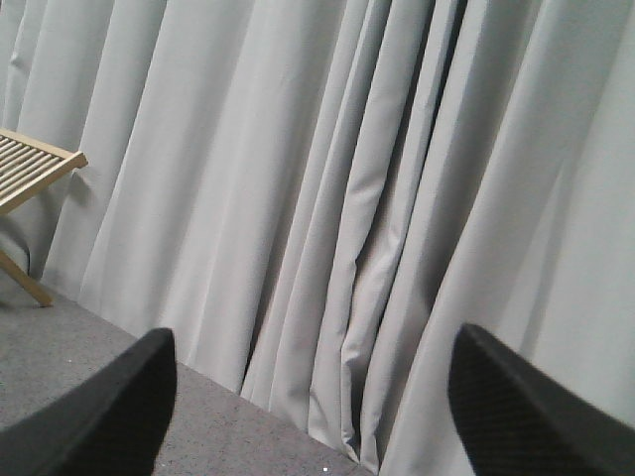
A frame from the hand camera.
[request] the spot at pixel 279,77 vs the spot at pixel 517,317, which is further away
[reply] the spot at pixel 279,77
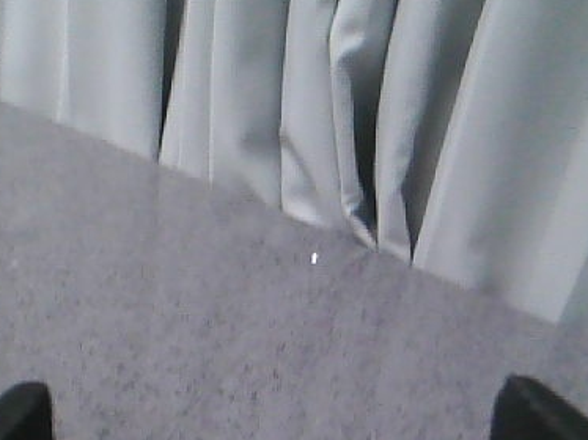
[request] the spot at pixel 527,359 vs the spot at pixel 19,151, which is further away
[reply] the spot at pixel 19,151
